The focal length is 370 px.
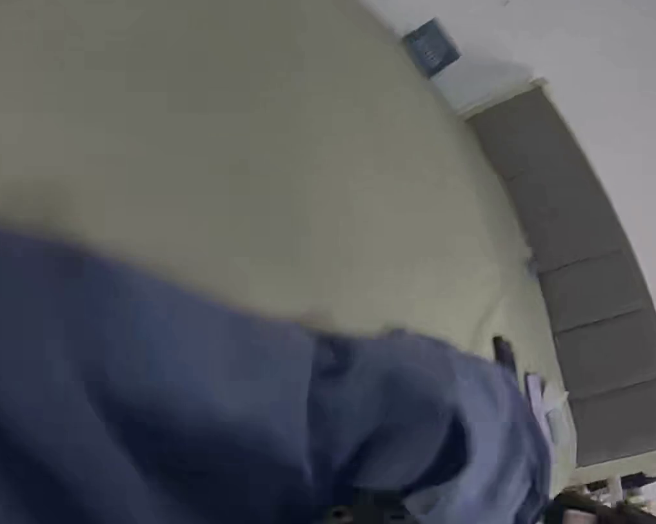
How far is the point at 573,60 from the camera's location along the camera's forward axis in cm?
98.7

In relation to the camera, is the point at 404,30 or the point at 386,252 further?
the point at 404,30

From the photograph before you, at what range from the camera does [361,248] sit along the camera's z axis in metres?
0.239

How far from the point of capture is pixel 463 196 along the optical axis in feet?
1.812

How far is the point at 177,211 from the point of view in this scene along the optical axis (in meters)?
0.137

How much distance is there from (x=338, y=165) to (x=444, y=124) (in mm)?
566

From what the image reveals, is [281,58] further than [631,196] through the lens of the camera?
No

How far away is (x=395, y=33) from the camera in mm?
950

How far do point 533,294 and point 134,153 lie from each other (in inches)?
30.41

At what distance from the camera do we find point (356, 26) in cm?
53.8

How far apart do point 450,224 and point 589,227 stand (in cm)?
61.3

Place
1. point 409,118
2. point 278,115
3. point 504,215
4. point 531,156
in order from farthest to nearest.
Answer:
point 531,156
point 504,215
point 409,118
point 278,115

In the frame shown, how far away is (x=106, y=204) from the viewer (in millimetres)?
113

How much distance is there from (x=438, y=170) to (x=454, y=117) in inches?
21.89

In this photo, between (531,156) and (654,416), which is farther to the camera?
(531,156)

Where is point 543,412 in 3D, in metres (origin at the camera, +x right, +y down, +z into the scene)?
(0.370, 0.247, 0.515)

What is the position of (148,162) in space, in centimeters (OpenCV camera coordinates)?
(-7.1, -4.2, 13.5)

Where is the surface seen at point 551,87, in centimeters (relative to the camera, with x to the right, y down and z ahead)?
(77.8, -69.0, 110.3)

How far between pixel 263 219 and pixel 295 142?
0.079m

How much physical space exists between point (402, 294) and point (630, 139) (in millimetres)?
1769

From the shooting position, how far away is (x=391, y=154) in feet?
1.206

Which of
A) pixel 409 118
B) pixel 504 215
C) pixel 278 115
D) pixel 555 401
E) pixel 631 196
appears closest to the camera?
pixel 278 115

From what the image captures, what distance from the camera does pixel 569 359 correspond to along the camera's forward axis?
0.702m
